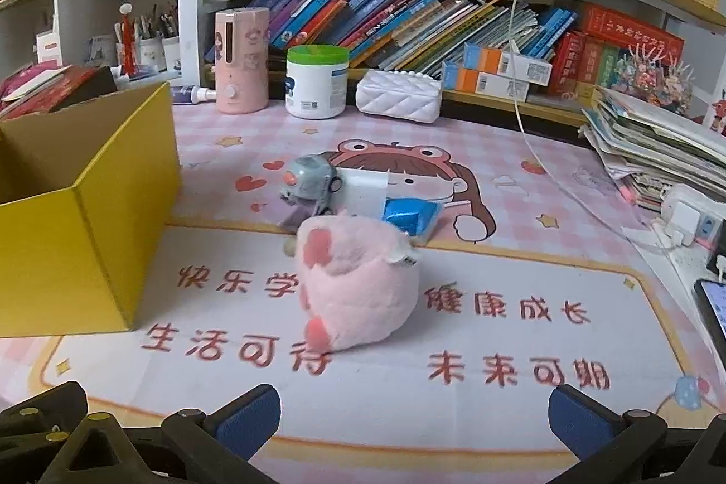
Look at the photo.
Would you say the pink plush toy near (357, 272) is wider than 170 mm?
(1) No
(2) Yes
Answer: (1)
Which lies at the greater depth: the box near (81, 184) or the white jar near (316, 68)?
(1) the white jar
(2) the box
Answer: (1)
